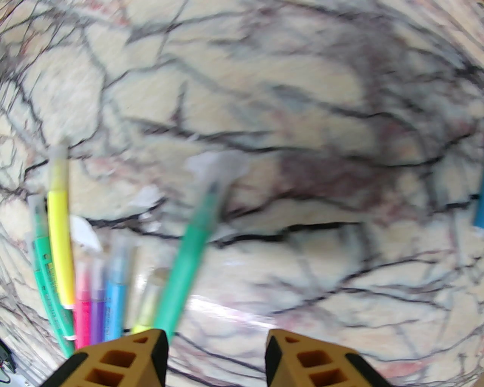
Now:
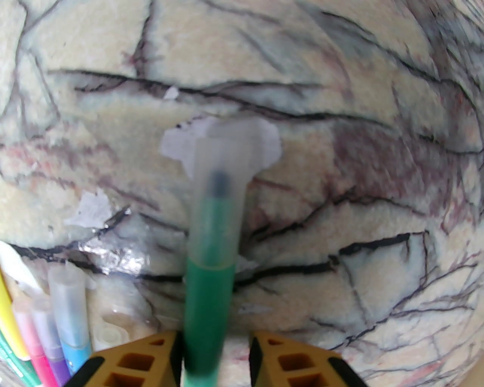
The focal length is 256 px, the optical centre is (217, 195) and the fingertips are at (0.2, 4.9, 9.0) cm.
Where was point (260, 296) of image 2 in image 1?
[237, 253]
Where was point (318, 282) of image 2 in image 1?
[274, 248]
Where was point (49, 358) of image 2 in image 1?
[93, 299]
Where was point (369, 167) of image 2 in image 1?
[304, 177]
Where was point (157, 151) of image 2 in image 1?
[184, 167]
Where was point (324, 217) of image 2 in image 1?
[276, 206]
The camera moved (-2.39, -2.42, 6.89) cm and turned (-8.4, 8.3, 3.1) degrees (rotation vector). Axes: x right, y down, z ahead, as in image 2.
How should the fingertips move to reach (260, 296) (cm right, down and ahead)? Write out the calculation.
In image 1: (237, 253)
Lens distortion: small
Corrected for the turn = (237, 253) rotated by (8.4, -8.3, -3.1) degrees = (202, 214)
Shift in y = 214 - 296 = -82 px
Pixels from centre = 214 - 195 = 19 px
Depth = (focal length × move down - pixels from centre × move ahead) / shift = (256 × (-2.42) - 19 × 6.89) / (-82) = (-619.52 - 130.91) / (-82) = -750.43 / (-82) = 9.2 cm
Right of the camera ≈ 1.6 cm
Down from the camera ≈ 3.9 cm
Offset = (right, down, depth) - fingertips = (1.6, 3.9, 9.2) - (0.2, 4.9, 9.0) = (1.4, -1.0, 0.2) cm
Between the fingers? maybe
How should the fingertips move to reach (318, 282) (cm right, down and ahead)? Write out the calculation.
In image 1: (274, 248)
Lens distortion: too large to triangulate
Depth ≈ 8.5 cm
Right of the camera ≈ 3.7 cm
Down from the camera ≈ 3.2 cm
Offset = (right, down, depth) - fingertips = (3.7, 3.2, 8.5) - (0.2, 4.9, 9.0) = (3.5, -1.7, -0.5) cm
Between the fingers? maybe
